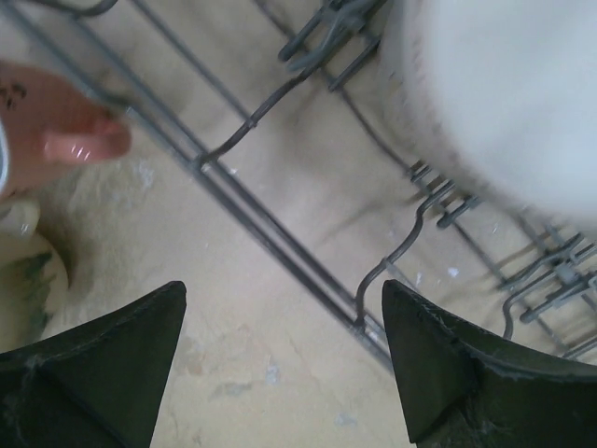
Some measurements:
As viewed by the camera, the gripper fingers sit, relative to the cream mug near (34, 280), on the right.
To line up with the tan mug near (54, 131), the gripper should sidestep left.
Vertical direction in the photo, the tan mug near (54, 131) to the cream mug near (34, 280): down.
